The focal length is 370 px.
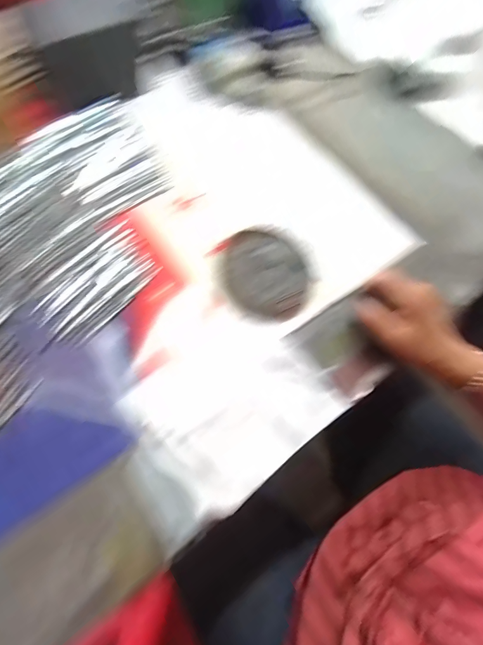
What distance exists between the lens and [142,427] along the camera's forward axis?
35.2 centimetres

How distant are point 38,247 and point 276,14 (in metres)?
0.580

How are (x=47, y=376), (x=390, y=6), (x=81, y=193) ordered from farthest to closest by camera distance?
(x=390, y=6)
(x=81, y=193)
(x=47, y=376)

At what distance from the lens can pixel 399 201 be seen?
60.3 centimetres

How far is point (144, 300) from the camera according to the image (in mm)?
423

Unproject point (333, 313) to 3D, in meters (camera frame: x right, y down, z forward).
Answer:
(0.104, -0.010, 0.418)

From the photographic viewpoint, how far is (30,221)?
16.92 inches

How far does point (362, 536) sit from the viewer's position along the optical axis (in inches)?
15.95

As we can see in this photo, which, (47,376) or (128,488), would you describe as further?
(47,376)

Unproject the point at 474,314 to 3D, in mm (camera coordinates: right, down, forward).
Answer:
(657, -22, 1039)

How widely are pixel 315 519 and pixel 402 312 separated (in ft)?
1.296

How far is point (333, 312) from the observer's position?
0.419 m

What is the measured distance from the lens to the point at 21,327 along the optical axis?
0.384m

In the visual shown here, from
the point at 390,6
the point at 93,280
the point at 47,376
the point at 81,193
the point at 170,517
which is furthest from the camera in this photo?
the point at 390,6

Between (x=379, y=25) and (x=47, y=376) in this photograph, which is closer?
(x=47, y=376)

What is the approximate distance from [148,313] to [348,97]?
1.557 feet

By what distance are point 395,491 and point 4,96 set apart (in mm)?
778

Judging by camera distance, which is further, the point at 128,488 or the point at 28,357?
the point at 28,357

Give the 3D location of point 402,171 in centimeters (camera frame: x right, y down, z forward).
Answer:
(25.4, -23.8, 58.3)

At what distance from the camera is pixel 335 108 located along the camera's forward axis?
60.8 cm

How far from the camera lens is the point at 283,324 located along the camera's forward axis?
0.411 metres

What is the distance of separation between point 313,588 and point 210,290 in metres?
0.331

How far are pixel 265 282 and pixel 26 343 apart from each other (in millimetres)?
263
